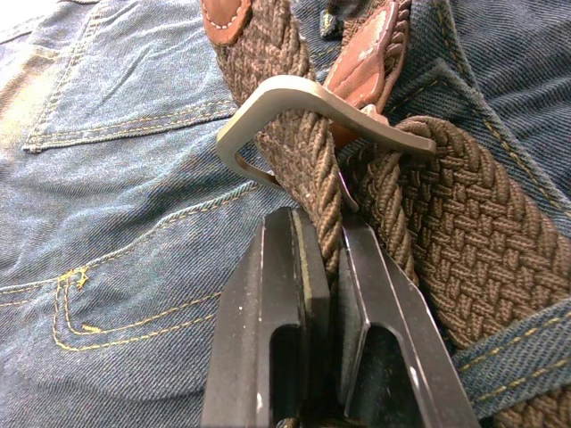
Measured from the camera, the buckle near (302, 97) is 68 mm away.
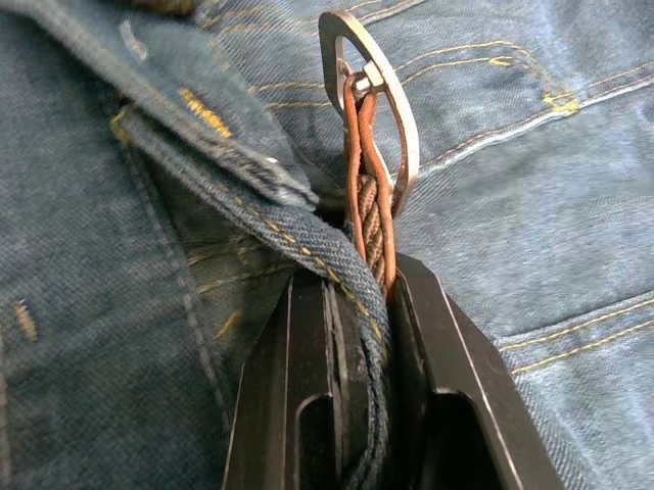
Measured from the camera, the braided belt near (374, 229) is 79 mm away.
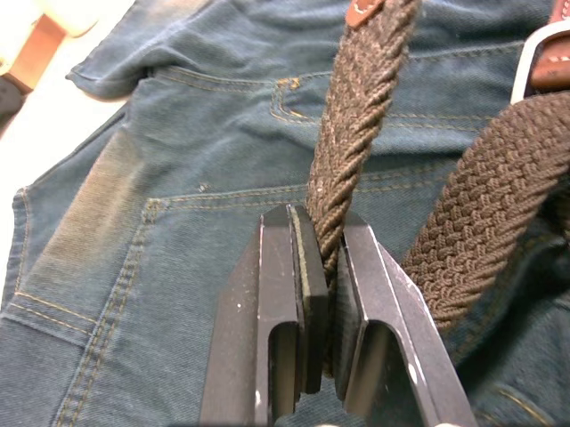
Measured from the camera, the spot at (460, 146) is 143 mm away.
